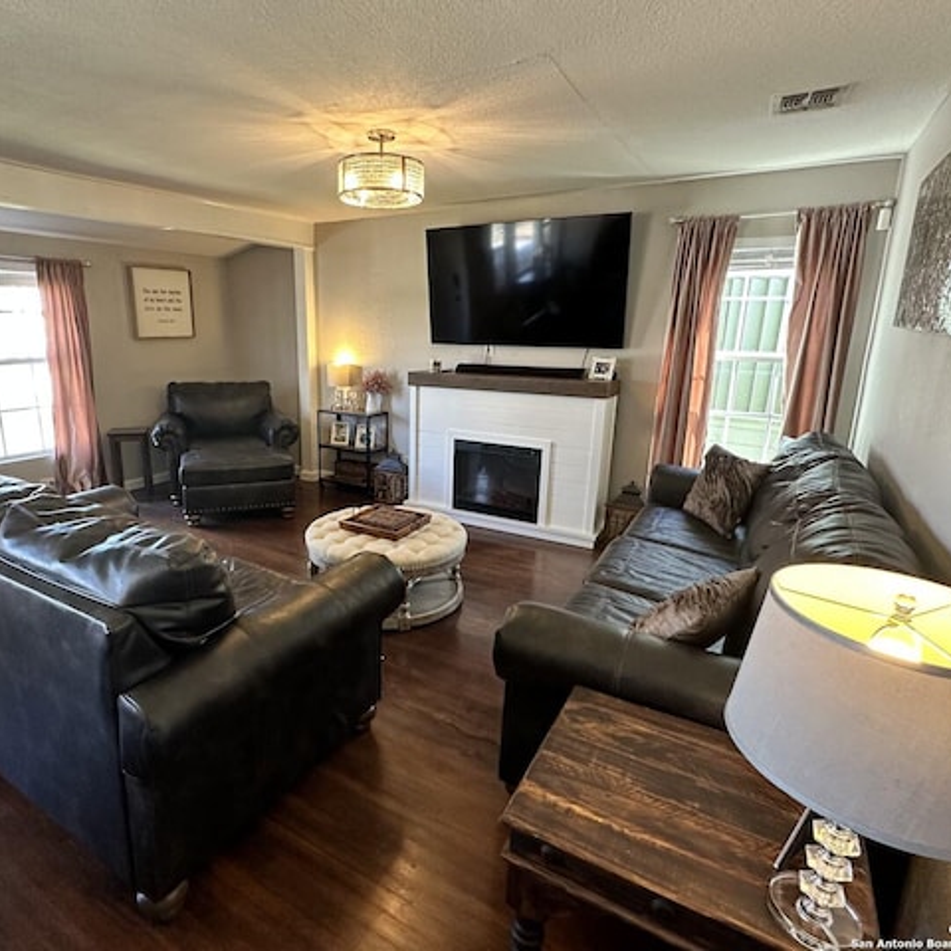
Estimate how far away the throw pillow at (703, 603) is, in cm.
158.9
